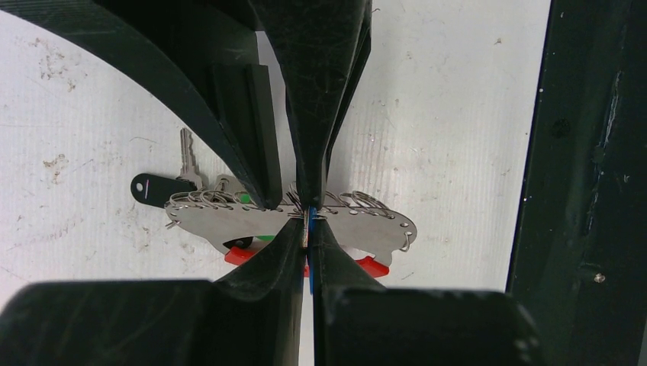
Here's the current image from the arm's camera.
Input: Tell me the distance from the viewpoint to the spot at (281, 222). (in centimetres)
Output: It's about 21.5 centimeters away.
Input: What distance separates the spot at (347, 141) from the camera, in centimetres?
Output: Its depth is about 24.5 centimeters.
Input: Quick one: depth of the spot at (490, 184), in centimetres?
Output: 26.2 centimeters from the camera.
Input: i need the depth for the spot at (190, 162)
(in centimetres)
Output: 23.4 centimeters or so.
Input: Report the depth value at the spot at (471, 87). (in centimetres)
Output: Roughly 25.0 centimeters.
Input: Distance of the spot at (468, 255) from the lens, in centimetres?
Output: The spot at (468, 255) sits about 26.8 centimeters away.
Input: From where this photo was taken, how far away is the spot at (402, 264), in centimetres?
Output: It's roughly 26.3 centimeters from the lens.
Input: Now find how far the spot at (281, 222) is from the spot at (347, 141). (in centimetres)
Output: Close to 7.9 centimeters.
